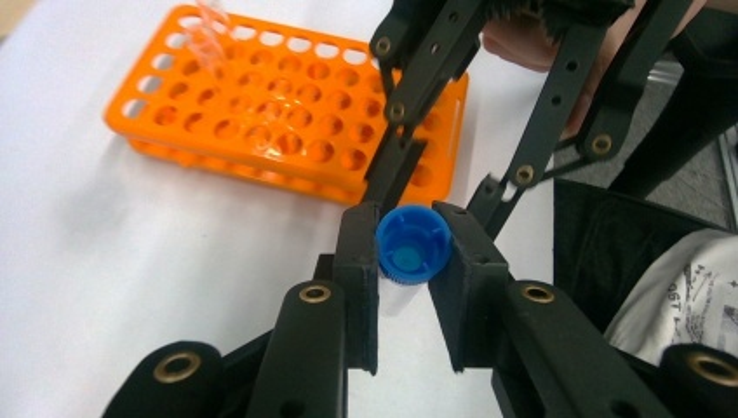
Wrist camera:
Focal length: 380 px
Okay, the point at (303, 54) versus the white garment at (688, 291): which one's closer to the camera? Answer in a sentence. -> That's the point at (303, 54).
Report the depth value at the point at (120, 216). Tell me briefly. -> Approximately 27.8 cm.
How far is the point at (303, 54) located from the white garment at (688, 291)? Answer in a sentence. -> I'd say 38.4 cm.
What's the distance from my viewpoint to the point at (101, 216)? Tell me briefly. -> Looks like 27.8 cm.
